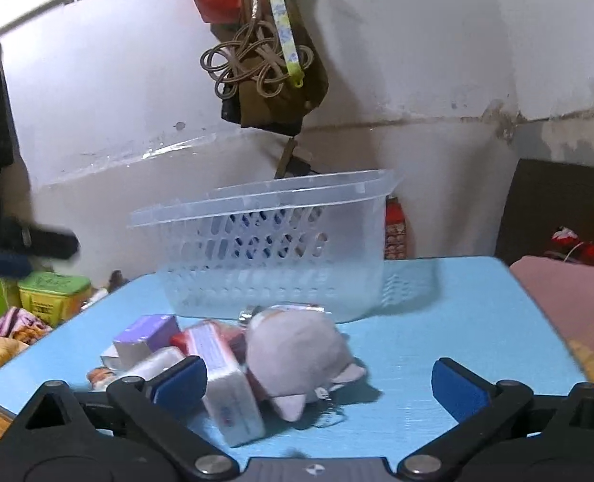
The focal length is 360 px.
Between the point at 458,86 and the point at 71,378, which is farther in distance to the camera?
the point at 458,86

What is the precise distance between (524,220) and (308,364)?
1.125m

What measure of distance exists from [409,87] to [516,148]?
1.550 feet

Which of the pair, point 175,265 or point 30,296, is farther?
point 30,296

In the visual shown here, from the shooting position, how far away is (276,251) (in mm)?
310

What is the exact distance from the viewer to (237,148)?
1.068m

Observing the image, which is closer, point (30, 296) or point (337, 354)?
point (337, 354)

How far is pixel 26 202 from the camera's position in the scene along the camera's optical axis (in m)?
1.029

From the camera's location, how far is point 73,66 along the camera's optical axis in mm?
950

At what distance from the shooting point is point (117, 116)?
1009 mm

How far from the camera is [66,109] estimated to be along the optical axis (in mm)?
981

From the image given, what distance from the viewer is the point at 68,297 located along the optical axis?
0.958 meters

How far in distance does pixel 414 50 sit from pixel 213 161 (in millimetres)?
758

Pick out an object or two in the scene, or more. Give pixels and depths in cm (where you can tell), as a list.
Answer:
- clear perforated basket (272, 243)
- blue desk (444, 301): 33.0 cm
- grey plush toy (299, 358): 19.9 cm
- white packet (229, 391): 17.2 cm

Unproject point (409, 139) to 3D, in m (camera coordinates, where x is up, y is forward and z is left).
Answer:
(0.341, 1.099, -0.362)

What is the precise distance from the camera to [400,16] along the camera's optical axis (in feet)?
3.303

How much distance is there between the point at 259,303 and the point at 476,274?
0.828ft

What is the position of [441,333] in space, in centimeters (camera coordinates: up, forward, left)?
(-7.5, 27.1, -12.0)
